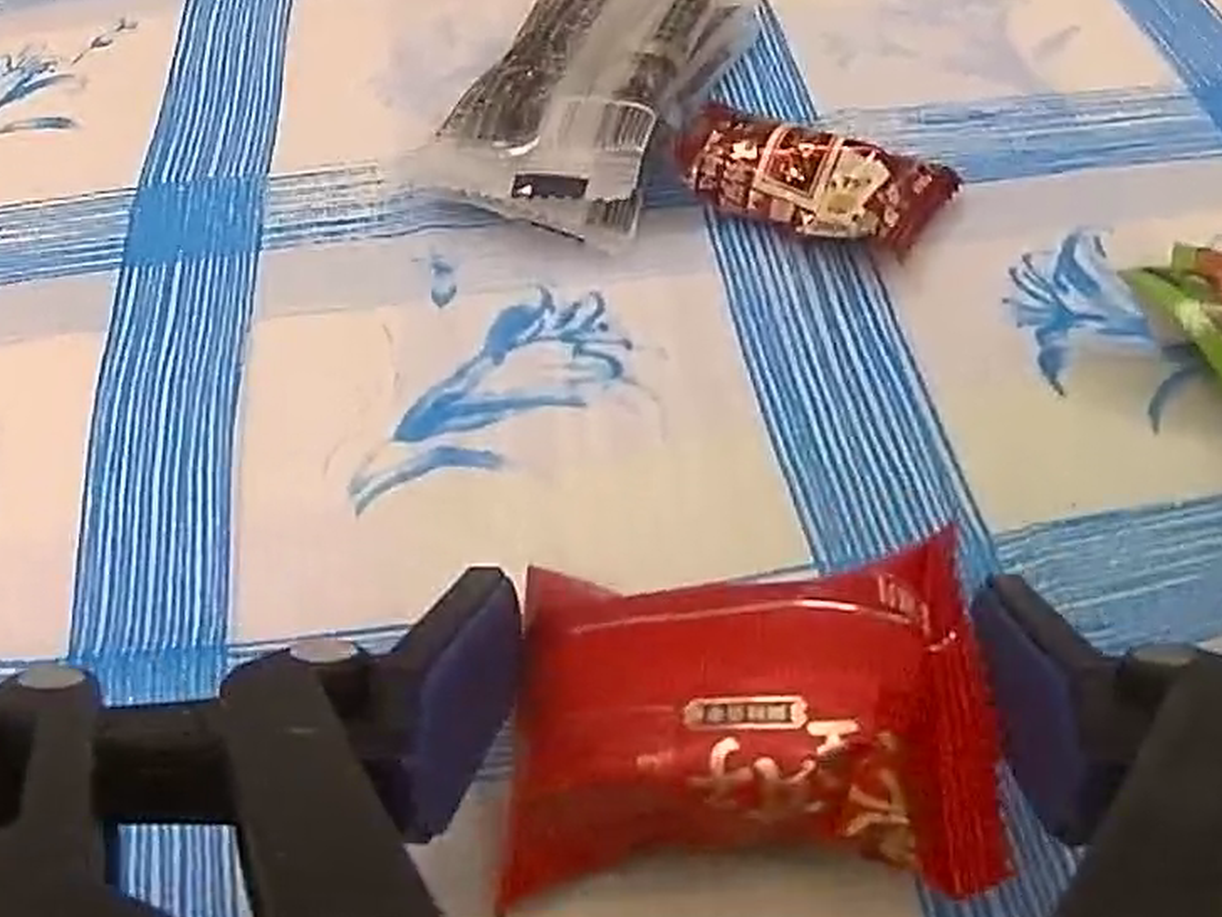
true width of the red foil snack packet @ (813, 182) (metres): 0.02
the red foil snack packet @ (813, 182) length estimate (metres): 0.05
